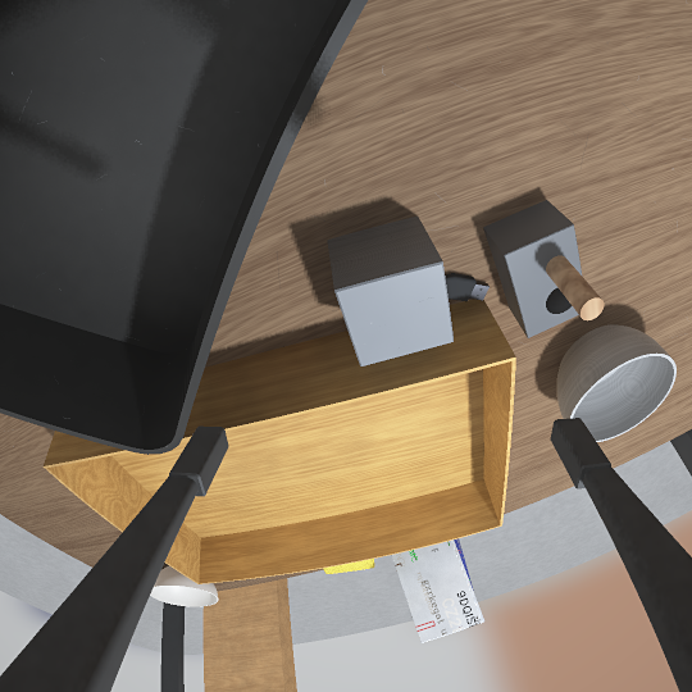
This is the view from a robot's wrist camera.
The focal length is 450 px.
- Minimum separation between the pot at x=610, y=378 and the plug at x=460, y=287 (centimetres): 10.1 cm
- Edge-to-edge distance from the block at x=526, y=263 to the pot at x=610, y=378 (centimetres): 5.1 cm
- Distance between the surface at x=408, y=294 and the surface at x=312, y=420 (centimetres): 17.6 cm
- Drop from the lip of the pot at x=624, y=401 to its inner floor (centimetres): 5.3 cm
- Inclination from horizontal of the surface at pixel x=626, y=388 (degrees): 70 degrees
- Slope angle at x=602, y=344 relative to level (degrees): 76 degrees
